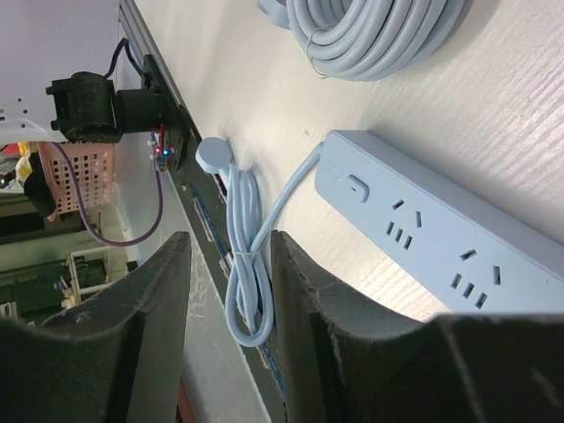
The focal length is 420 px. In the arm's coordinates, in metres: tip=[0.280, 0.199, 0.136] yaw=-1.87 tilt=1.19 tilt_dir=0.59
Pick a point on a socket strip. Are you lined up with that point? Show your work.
Socket strip: pixel (489, 266)
Where the gripper would land if it went straight down: (426, 200)
Offset right in the image ≈ 0.033 m
Offset up in the image ≈ -0.019 m
Image right, in the arm's axes = (cos(yaw), sin(yaw)) = (cos(-1.87), sin(-1.87)) = (-0.295, -0.956)
Image up, in the arm's axes = (-sin(yaw), cos(yaw)) = (0.956, -0.295)
Move = offset right × image right + offset up × image up = 0.033 × (-0.295, -0.956) + (-0.019) × (0.956, -0.295) = (-0.028, -0.026) m
Target = tip + move = (0.280, 0.199) + (-0.028, -0.026) = (0.252, 0.173) m
Length of the move = √((-0.028)² + (-0.026)²) = 0.038 m
Lined up (within 0.02 m)? 0.038 ≥ 0.02, so no
